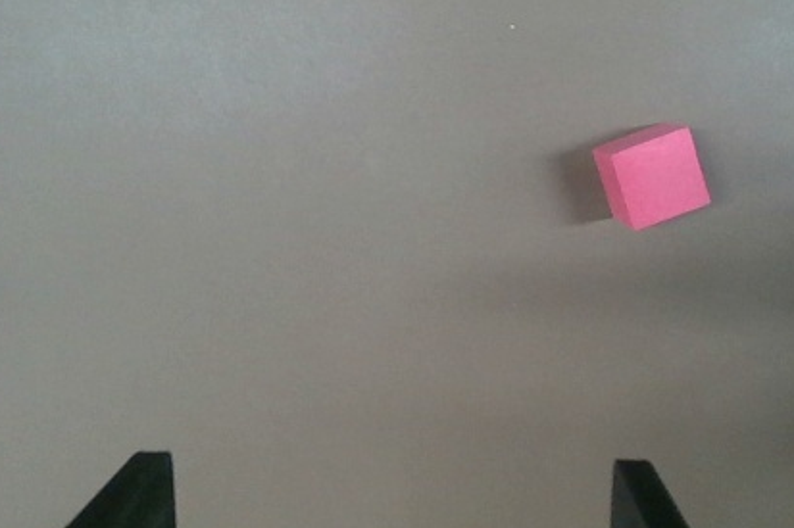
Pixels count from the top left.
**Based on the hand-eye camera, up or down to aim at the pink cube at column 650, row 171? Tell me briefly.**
I'd say up.

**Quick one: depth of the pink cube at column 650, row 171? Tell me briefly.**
The depth is 21.0 in.

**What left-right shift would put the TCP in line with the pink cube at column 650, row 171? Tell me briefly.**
Looks like 6.3 in to the right.

